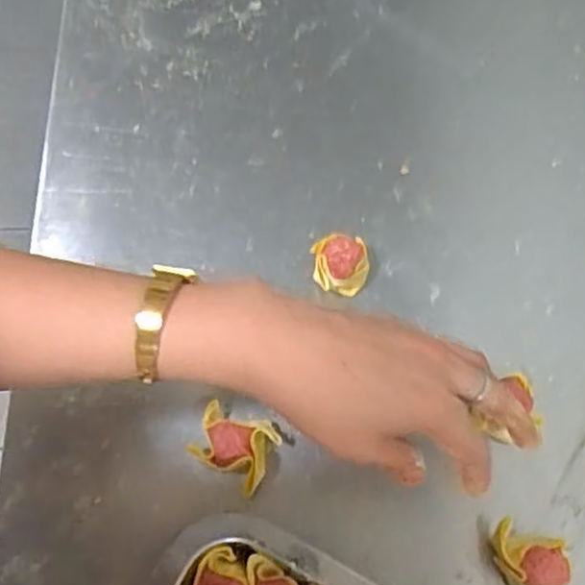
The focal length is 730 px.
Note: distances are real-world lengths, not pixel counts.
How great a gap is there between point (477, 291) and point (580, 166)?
0.127 meters

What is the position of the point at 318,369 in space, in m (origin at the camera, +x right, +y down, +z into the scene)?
(0.011, 0.032, 0.312)

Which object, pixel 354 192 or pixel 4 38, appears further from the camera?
pixel 4 38

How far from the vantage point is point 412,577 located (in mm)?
423

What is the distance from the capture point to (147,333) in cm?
31.9

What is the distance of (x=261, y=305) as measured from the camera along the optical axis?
0.318 metres

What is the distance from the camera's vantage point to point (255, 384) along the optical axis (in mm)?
319

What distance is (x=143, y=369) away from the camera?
32.1 cm

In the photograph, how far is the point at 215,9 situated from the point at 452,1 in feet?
0.594

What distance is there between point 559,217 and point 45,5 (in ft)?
4.242

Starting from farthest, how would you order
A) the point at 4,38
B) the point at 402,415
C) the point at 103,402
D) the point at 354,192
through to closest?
the point at 4,38 → the point at 354,192 → the point at 103,402 → the point at 402,415

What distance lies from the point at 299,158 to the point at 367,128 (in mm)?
55

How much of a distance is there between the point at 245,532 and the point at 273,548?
17 mm

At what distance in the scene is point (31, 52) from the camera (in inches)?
56.68

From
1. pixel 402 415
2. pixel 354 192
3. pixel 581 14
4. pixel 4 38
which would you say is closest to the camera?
pixel 402 415

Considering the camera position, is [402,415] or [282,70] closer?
[402,415]

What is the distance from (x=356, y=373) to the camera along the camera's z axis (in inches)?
12.30

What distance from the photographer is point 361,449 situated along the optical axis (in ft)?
1.100

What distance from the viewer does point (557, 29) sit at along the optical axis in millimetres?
543

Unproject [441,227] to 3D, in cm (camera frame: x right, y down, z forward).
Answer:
(10.3, -4.5, 49.8)

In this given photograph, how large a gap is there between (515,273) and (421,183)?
3.56 inches

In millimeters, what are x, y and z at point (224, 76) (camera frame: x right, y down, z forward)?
(-50, -160, 541)

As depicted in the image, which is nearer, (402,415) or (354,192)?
(402,415)
